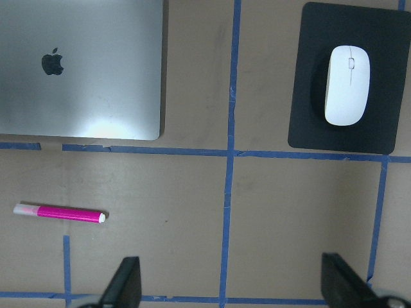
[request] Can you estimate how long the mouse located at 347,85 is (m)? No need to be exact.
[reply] around 0.11 m
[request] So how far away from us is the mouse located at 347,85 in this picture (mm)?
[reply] Around 412 mm.
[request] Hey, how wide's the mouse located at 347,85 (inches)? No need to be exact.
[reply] Probably around 2 in.
